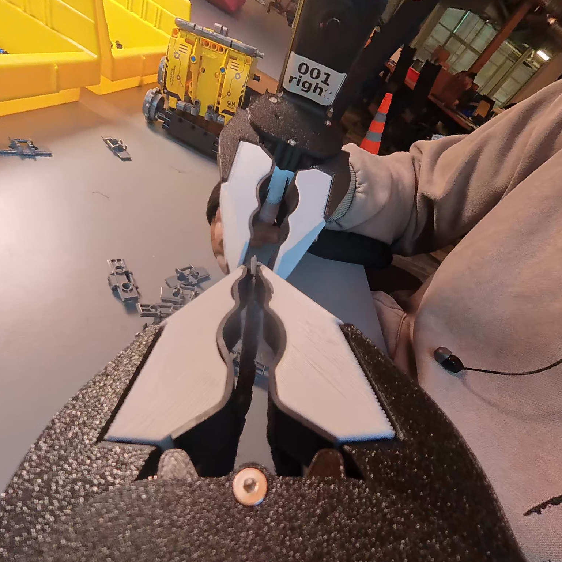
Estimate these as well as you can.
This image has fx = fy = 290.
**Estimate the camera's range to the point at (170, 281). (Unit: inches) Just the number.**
8.9

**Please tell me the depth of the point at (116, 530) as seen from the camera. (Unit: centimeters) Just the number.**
4.2

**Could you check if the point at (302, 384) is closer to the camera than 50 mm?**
no

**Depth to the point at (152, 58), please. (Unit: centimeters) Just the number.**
39.6

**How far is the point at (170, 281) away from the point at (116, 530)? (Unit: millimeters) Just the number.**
199

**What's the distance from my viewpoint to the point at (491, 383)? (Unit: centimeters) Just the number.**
21.5

